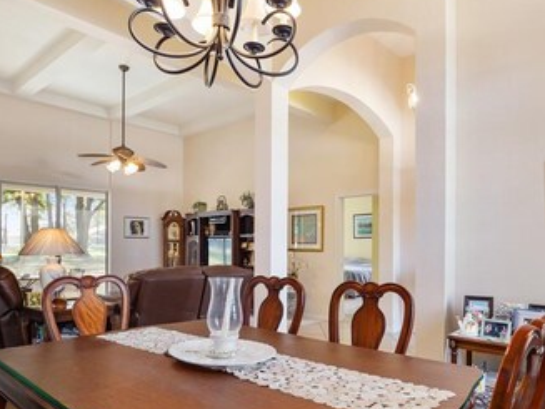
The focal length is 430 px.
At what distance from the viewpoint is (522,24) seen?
2.70 m

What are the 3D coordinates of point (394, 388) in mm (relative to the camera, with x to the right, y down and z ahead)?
(378, 564, 1214)

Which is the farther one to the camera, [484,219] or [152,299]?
[152,299]

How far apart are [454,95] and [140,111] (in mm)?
5543

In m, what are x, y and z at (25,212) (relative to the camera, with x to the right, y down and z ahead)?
(-3.57, 0.19, 6.95)

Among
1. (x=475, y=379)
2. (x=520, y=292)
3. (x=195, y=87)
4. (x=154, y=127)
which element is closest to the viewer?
(x=475, y=379)

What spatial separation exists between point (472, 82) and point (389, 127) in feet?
8.63

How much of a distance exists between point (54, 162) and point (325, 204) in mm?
4252

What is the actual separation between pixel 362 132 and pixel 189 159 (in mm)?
3760

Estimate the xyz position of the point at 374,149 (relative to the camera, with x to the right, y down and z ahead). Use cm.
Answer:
(151, -77, 612)

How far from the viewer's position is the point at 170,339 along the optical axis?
196 centimetres

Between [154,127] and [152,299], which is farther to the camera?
[154,127]

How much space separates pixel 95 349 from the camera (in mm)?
1836

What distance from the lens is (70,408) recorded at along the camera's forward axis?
1149mm

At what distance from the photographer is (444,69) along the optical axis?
2.88 m

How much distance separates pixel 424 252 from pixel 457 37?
1.54 meters

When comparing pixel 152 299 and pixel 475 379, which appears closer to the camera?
pixel 475 379

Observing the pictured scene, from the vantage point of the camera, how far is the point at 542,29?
103 inches

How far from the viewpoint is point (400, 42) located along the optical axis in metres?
5.26

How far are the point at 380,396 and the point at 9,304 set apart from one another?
3.78 meters

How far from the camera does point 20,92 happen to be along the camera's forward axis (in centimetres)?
681

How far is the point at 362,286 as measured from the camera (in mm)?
1985

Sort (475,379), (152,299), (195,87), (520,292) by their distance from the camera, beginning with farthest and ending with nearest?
(195,87), (152,299), (520,292), (475,379)
